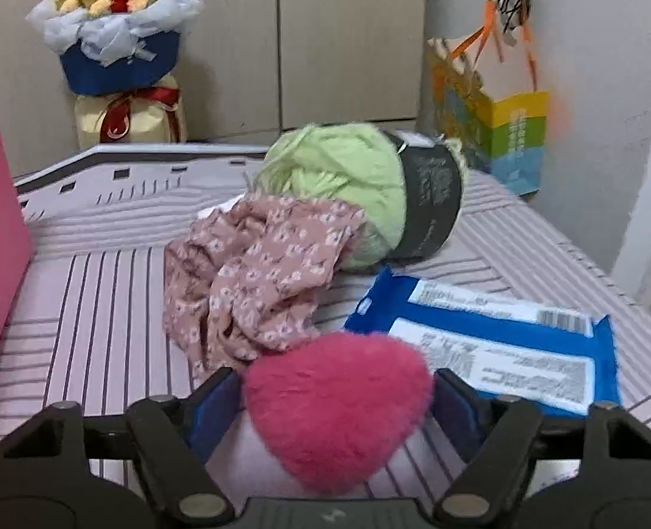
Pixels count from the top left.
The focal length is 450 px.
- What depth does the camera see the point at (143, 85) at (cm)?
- ~62.4 centimeters
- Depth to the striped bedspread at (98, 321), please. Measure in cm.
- ~21.4 centimeters
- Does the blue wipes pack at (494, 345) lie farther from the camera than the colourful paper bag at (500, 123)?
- no
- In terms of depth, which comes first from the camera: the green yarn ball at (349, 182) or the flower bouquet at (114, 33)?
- the green yarn ball
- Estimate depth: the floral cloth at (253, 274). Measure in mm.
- ~168 millimeters
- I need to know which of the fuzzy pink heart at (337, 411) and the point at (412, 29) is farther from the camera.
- the point at (412, 29)
